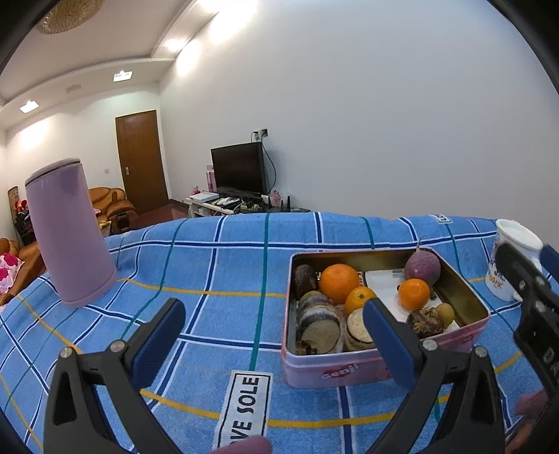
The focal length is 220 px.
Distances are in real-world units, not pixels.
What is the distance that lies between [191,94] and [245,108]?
1296 mm

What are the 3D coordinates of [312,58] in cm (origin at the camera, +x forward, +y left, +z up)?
(109.0, -27.6, 127.5)

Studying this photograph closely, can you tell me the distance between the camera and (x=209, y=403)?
132 mm

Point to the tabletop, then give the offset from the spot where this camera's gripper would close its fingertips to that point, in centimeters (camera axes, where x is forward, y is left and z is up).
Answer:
[217, 279], offset (15.8, 7.9, -2.2)

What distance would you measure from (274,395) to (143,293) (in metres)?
0.241

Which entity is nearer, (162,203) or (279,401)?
(279,401)

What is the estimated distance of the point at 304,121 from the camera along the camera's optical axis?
4.490 feet

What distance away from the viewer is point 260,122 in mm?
1670

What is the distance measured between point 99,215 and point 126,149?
5.085ft

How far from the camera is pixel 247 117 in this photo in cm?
174.8

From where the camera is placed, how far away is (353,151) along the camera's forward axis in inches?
47.29

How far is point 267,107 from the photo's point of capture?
5.102 feet

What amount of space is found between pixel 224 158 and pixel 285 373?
2085 mm

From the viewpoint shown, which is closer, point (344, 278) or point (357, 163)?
point (344, 278)

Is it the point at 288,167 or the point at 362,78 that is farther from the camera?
the point at 288,167

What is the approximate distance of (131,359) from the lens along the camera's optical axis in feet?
0.180

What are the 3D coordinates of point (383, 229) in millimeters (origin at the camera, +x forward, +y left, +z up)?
(300, -170, 15)

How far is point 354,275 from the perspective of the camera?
0.229 meters
